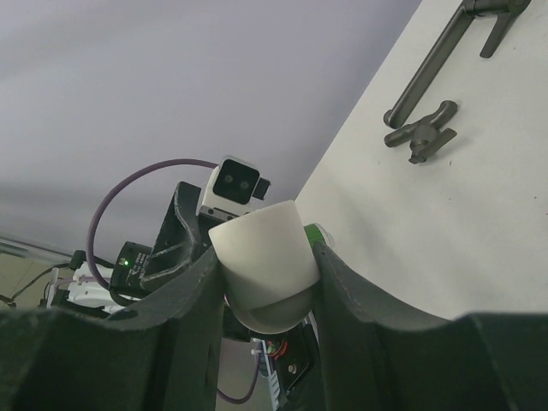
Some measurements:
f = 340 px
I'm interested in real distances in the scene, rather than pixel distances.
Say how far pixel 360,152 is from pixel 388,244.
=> Estimated: 19.4 cm.
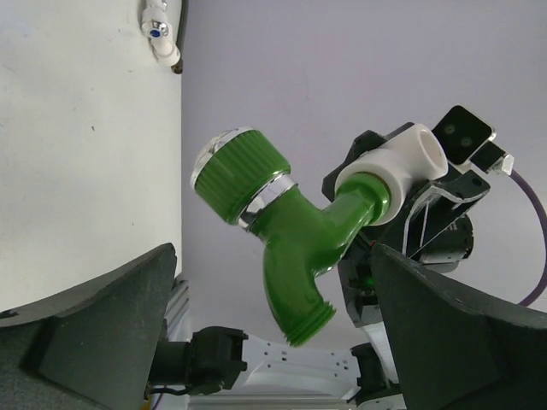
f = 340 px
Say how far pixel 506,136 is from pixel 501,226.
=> Estimated: 22.2 cm.
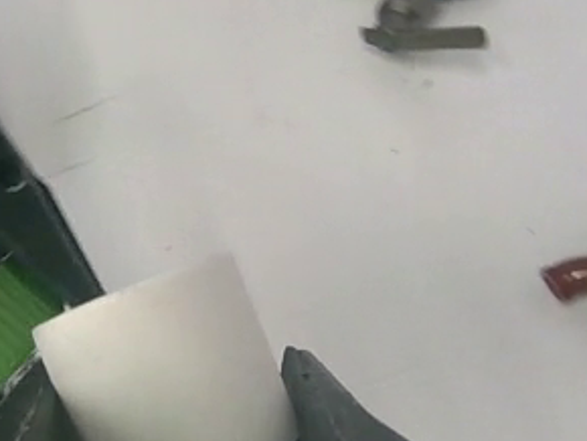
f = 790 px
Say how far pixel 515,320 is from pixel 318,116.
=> Estimated: 16.5 cm.
